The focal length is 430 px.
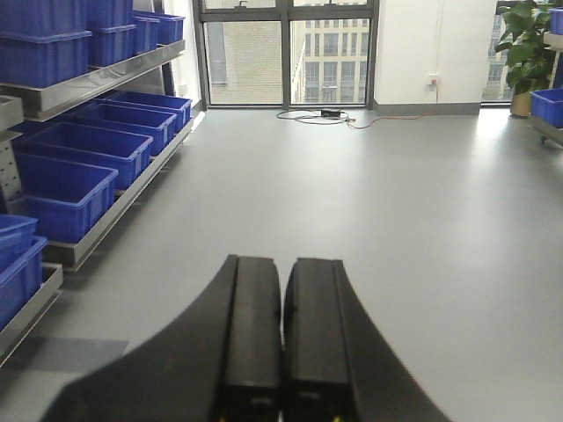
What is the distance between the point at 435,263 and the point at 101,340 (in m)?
1.272

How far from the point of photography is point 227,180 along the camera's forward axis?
259.0cm

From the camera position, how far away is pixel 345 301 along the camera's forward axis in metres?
0.108

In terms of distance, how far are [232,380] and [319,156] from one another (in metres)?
2.880

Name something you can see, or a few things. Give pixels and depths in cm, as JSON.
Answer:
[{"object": "plant", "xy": [526, 40], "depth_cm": 320.9}]

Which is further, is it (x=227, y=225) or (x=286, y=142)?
(x=286, y=142)

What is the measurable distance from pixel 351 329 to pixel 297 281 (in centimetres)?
2.1

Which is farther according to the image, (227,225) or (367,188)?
(367,188)

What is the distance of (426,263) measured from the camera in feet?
5.815

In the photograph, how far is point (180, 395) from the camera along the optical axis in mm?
72

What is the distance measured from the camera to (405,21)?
11.205ft

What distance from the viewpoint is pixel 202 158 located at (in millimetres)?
2970

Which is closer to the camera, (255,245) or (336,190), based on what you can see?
(255,245)

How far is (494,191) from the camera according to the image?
2.321 m

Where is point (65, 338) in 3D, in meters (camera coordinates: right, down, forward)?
(-0.672, 0.484, 1.431)

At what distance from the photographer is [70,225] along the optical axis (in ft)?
4.885

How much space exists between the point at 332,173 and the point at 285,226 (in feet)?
2.293

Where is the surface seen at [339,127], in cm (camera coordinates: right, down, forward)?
(53.5, -50.2, 350.0)
